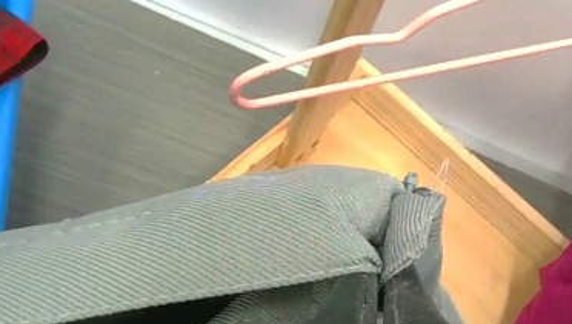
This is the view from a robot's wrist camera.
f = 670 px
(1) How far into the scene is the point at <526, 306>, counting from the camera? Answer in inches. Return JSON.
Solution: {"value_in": 23.1}
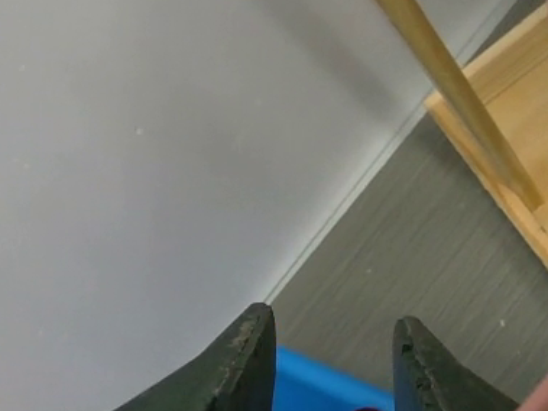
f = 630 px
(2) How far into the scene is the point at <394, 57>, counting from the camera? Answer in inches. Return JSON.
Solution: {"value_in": 24.8}
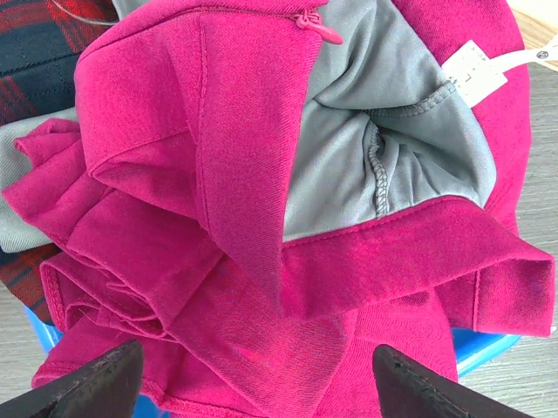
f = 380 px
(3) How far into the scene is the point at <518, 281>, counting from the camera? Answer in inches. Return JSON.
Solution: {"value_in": 7.7}
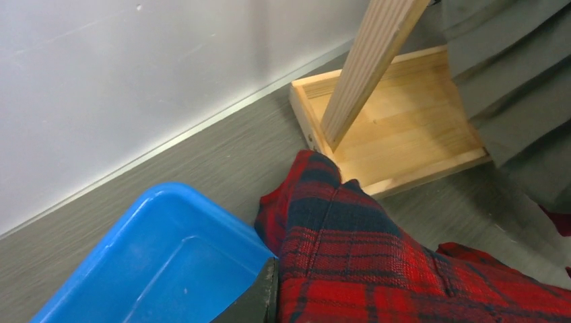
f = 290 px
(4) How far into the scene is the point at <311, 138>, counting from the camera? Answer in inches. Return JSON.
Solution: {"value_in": 17.5}
